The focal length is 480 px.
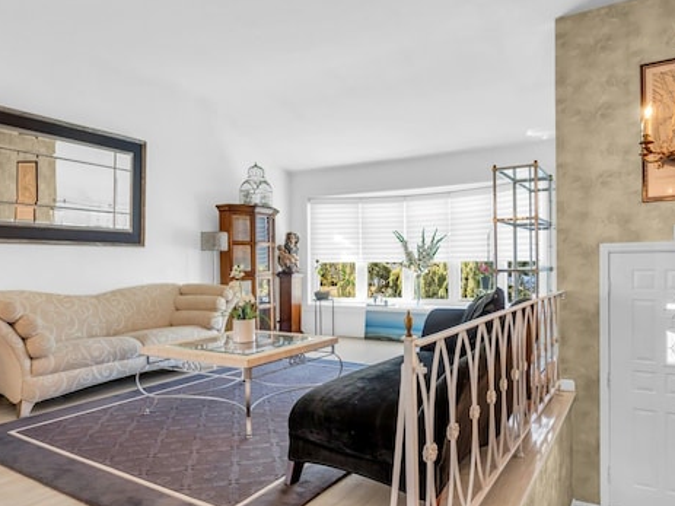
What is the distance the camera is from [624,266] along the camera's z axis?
305cm

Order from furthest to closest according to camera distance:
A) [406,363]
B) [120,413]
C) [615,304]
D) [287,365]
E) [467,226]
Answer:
[467,226], [287,365], [120,413], [615,304], [406,363]

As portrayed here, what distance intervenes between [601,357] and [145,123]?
5303mm

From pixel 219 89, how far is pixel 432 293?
4144mm

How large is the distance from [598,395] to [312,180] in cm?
582

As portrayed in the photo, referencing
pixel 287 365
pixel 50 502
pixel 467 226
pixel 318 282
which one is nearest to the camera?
pixel 50 502

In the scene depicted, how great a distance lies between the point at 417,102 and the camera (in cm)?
536

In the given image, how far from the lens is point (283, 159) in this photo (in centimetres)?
766

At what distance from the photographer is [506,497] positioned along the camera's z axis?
75.2 inches

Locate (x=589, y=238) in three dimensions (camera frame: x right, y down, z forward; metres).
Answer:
(1.73, -0.10, 3.18)

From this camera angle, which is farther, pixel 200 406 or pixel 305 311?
pixel 305 311

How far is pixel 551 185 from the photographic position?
19.3 feet

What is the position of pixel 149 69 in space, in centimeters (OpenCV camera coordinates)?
(-194, -190, 516)

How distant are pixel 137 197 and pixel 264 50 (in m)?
2.37

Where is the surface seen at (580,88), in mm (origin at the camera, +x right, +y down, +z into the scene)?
(1690, -1141, 3244)

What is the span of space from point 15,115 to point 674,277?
18.2 feet

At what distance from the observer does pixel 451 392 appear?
5.02 feet

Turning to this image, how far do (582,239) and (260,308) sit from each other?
177 inches

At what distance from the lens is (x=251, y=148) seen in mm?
7260

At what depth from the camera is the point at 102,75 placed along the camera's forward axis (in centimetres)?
535

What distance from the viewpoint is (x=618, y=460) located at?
303cm

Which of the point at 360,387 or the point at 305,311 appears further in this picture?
the point at 305,311

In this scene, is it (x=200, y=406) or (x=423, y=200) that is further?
(x=423, y=200)
